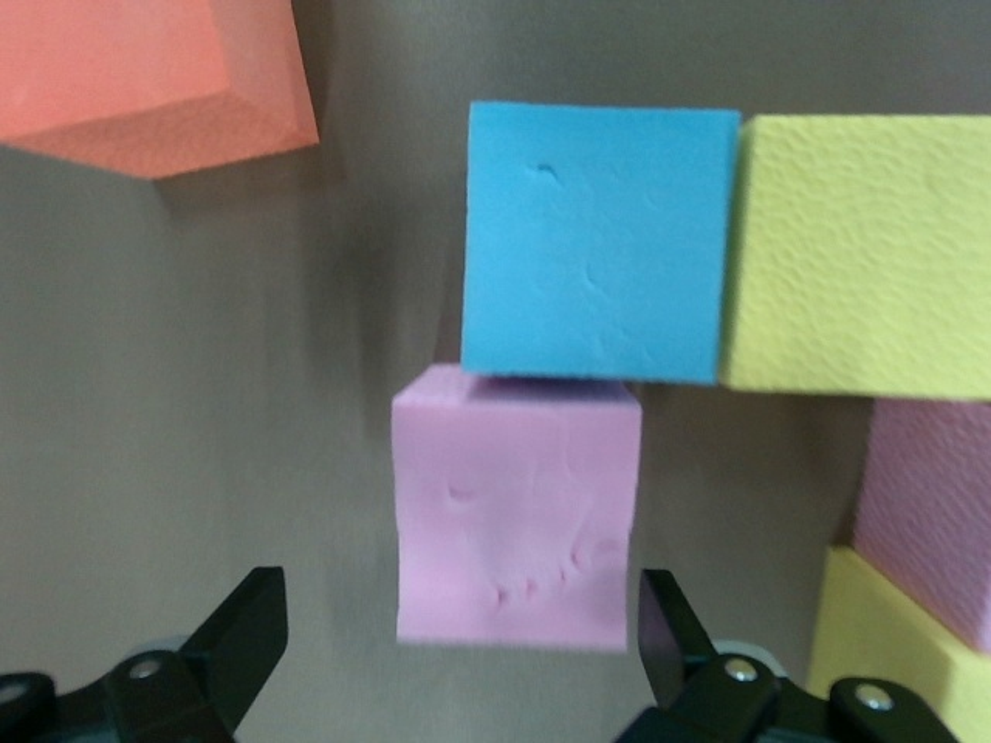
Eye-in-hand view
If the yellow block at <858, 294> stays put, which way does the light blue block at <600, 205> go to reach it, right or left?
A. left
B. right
B
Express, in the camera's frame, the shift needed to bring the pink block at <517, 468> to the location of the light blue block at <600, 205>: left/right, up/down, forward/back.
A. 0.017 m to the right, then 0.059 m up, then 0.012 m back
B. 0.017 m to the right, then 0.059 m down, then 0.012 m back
A
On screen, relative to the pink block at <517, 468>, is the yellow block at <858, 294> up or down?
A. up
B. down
A
